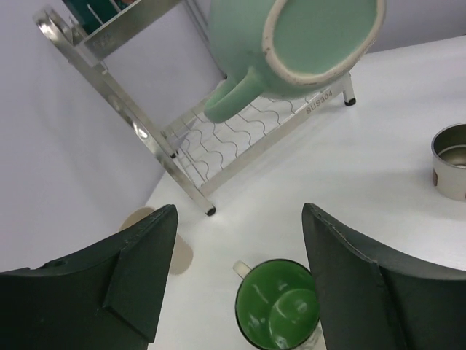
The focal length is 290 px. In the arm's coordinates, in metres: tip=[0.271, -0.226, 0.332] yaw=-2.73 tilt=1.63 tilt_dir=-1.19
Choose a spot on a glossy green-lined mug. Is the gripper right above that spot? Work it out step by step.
Glossy green-lined mug: at (275, 305)
Spot straight below the gripper: (359, 348)
Gap right in the picture ≈ -0.095 m
Gap up in the picture ≈ 0.059 m
Picture right, in the arm's axes = (cos(yaw), sin(yaw)) = (cos(-2.73), sin(-2.73)) = (-0.916, -0.400)
Picture up, in the arm's axes = (-sin(yaw), cos(yaw)) = (0.400, -0.916)
Move = gap right × picture right + gap up × picture up = -0.095 × (-0.916, -0.400) + 0.059 × (0.400, -0.916) = (0.111, -0.016) m
New position = tip + move = (0.271, -0.226) + (0.111, -0.016) = (0.382, -0.242) m
Distance to move = √(0.111² + (-0.016)²) = 0.112 m
Lined up (within 0.02 m)? 0.112 ≥ 0.02, so no
